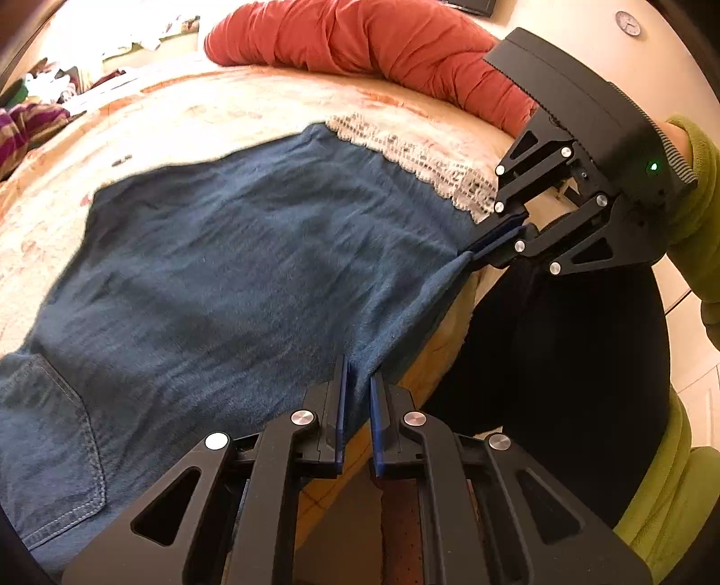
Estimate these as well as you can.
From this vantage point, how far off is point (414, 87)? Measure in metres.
0.574m
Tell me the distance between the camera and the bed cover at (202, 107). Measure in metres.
0.332m
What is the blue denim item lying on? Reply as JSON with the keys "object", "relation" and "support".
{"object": "blue denim item", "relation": "on", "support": "bed cover"}
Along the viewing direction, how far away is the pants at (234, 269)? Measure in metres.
0.132m
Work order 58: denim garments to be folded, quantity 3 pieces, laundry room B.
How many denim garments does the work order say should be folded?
The work order says 3 pieces should be folded.
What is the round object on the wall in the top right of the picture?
It is a wall clock.
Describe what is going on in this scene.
A blue denim garment with a lace trim is spread out on a light, patterned cover, and black grippers are holding its edge. A person in green sleeves is wearing or holding one of the grippers at the right. A puffy orange-red roll of fabric lies along the far side, with more cloth piled at the left.
